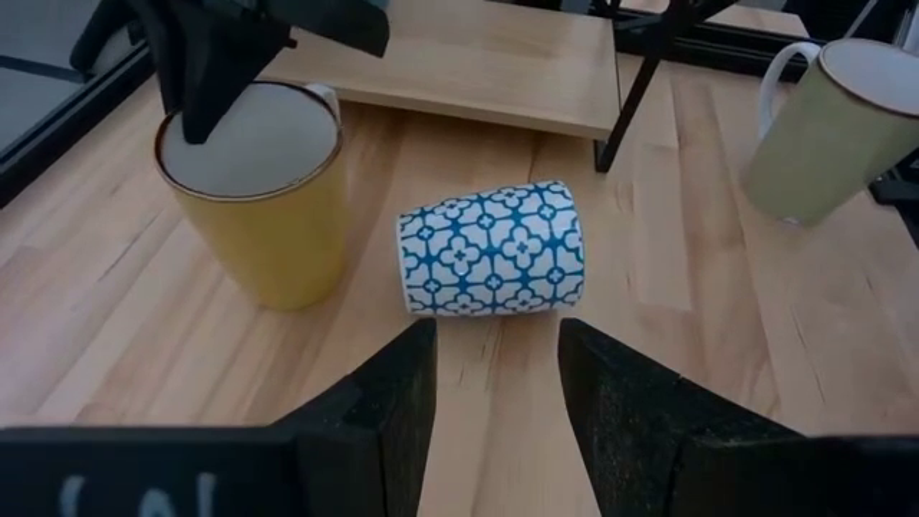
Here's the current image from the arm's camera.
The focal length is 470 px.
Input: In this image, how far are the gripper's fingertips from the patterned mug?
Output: 15.8 centimeters
